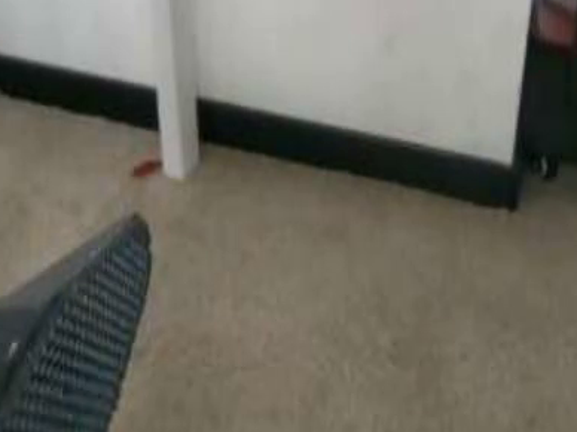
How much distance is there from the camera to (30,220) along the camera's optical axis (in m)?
0.891

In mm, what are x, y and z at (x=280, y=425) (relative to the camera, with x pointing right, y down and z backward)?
(-2, 142, -670)

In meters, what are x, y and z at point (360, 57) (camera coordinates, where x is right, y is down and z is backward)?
(0.097, -0.149, -0.910)

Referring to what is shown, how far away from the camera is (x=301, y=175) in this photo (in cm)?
96.5

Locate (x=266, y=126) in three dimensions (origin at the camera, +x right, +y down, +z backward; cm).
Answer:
(-2.2, -8.8, -98.2)

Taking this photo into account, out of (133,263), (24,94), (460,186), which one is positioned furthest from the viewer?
(24,94)

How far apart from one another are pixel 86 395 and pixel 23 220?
837mm

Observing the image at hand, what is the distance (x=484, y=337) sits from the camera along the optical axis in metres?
0.749

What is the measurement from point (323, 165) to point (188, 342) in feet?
1.011

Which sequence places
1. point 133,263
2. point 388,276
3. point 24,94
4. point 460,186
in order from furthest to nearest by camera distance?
point 24,94
point 460,186
point 388,276
point 133,263

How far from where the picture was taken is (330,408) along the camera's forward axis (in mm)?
680

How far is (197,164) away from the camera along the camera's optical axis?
38.54 inches

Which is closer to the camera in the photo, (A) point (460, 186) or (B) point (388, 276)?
(B) point (388, 276)

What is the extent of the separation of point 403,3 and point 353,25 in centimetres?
6.9

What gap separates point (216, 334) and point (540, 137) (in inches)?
18.71

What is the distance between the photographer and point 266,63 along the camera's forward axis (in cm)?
95.4

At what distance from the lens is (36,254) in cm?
84.7

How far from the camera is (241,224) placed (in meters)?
0.889

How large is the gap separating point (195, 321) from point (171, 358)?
0.048m

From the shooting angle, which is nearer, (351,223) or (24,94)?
(351,223)

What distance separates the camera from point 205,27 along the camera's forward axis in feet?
3.157

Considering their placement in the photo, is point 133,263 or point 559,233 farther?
point 559,233
